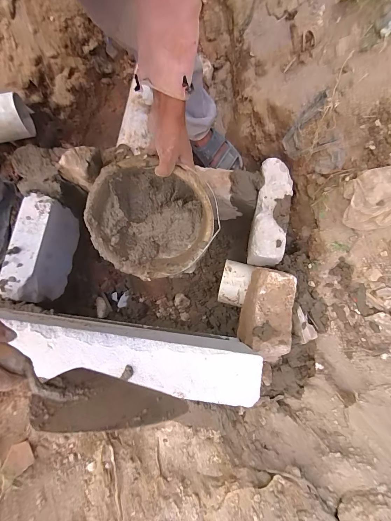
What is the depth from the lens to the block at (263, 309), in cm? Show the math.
Edges: (271, 269), (263, 360)
Real size across the view ≈ 20.5 cm
Size in pixels = √((271 - 263)² + (360 - 269)²) = 91 px
Focal length ≈ 280 px
Depth = focal length · real size / size in pixels = 280 · 20.5 / 91 = 63.1 cm
